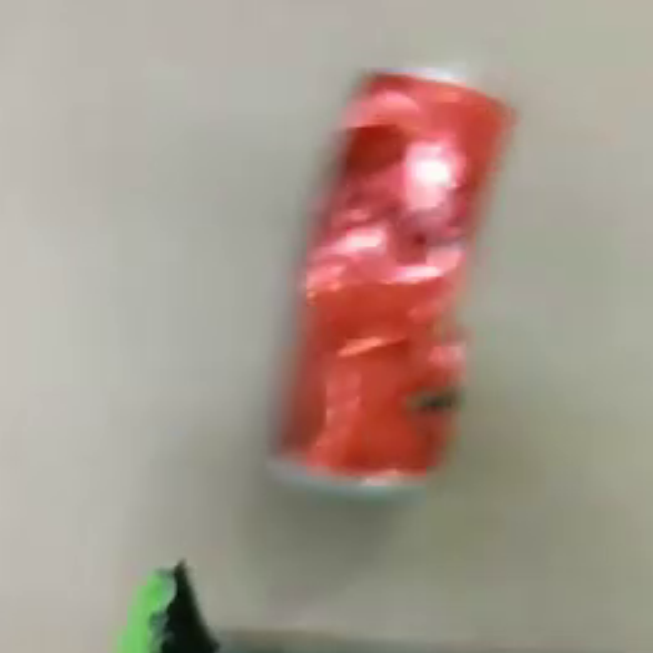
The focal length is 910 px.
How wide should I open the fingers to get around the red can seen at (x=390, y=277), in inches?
2.0 inches
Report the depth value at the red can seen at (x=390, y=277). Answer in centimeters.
26.8 centimeters
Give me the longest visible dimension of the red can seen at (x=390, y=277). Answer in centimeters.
13.1 centimeters
